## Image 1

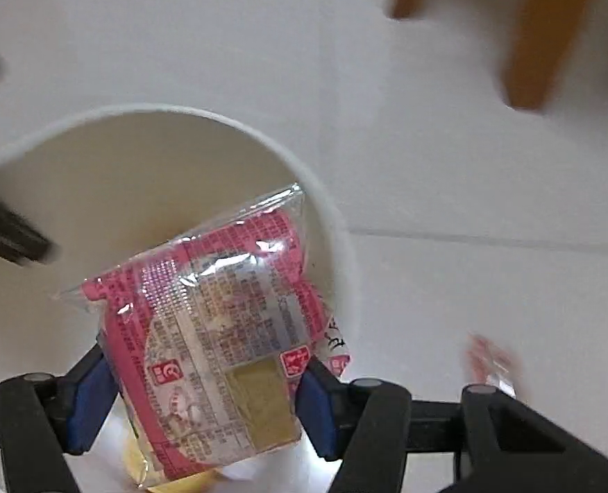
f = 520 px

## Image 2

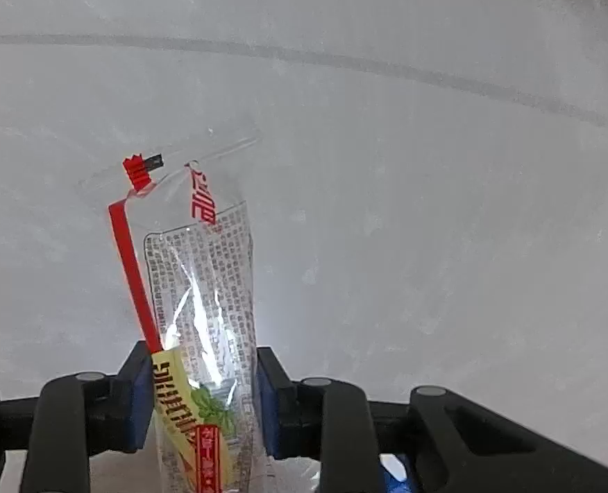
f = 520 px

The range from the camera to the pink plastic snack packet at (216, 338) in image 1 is 11.7 centimeters.
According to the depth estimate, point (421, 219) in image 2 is 33.4 centimeters from the camera.
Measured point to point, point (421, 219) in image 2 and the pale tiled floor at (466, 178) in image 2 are 5.3 centimeters apart.
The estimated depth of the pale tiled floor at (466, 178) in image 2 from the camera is 35.4 centimeters.
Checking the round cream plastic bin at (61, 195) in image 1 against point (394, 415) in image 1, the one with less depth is point (394, 415) in image 1.
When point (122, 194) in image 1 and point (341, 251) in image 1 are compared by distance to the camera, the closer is point (341, 251) in image 1.
